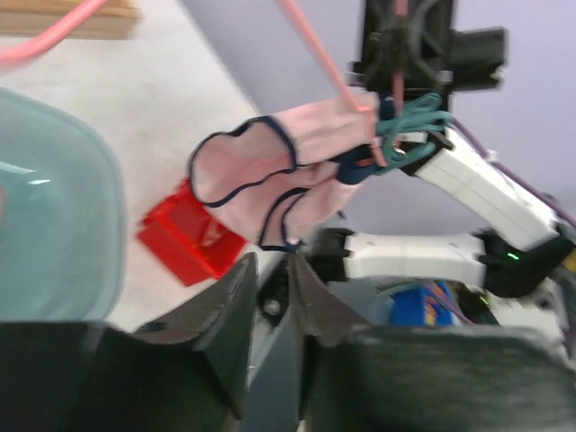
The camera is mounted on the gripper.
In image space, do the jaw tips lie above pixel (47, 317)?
Yes.

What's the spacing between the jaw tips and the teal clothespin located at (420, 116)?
About 0.206 meters.

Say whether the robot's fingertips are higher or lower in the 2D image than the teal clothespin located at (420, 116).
Lower.

